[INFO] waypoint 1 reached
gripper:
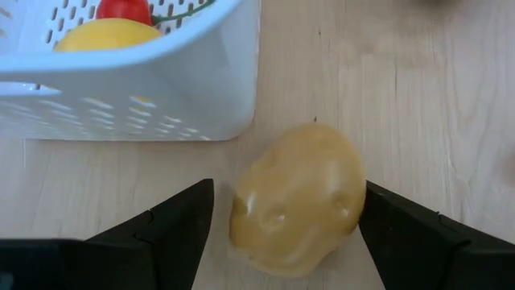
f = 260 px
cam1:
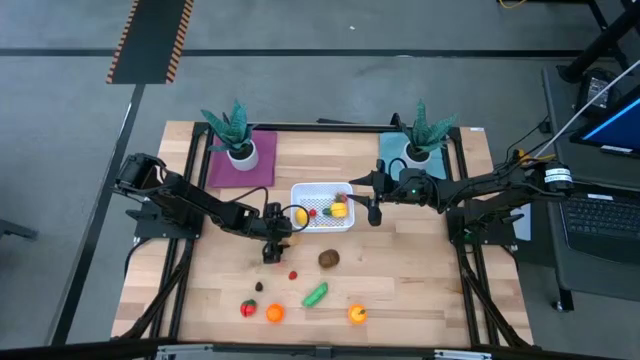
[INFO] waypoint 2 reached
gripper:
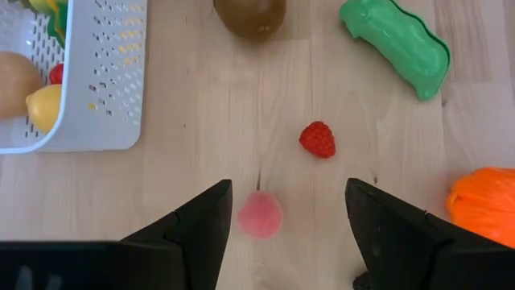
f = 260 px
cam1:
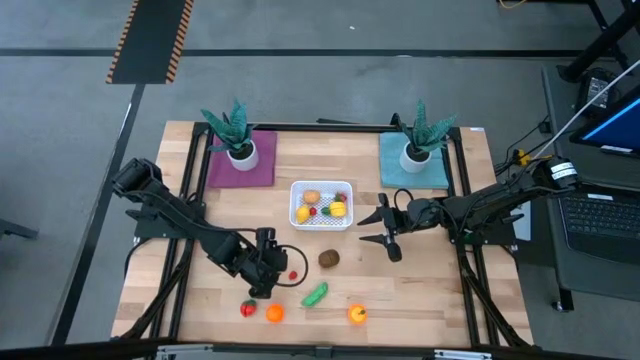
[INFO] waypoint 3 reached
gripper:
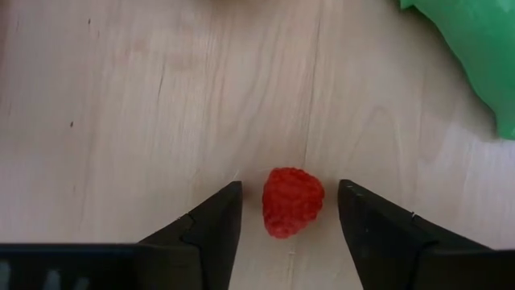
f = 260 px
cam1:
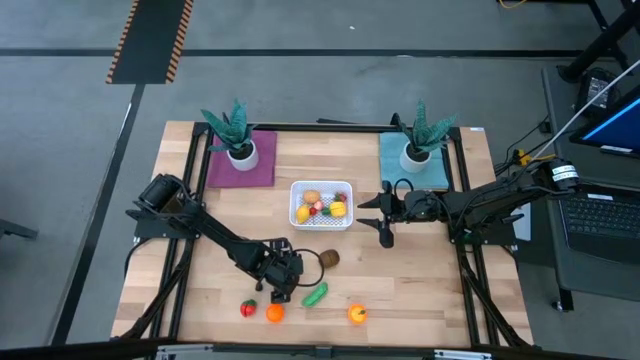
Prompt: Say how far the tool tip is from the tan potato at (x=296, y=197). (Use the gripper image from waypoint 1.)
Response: 2.6 cm

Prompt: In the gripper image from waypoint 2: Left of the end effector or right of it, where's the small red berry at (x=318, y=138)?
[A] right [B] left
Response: A

